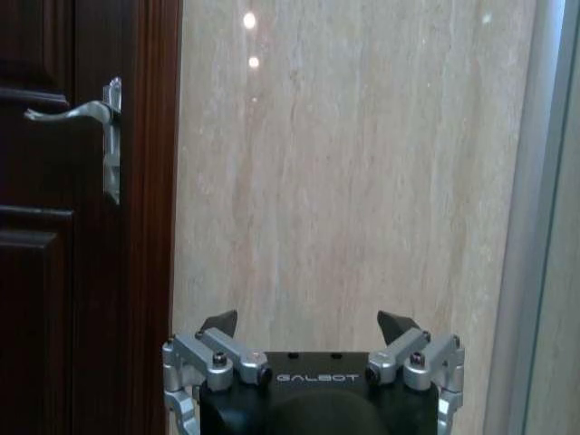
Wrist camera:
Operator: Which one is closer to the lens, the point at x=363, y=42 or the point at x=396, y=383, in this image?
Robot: The point at x=396, y=383.
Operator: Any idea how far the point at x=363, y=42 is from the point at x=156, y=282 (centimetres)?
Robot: 37.5 cm.
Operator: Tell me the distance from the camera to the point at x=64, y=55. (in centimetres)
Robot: 45.7 cm.
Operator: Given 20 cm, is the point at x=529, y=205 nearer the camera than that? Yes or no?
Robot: No.
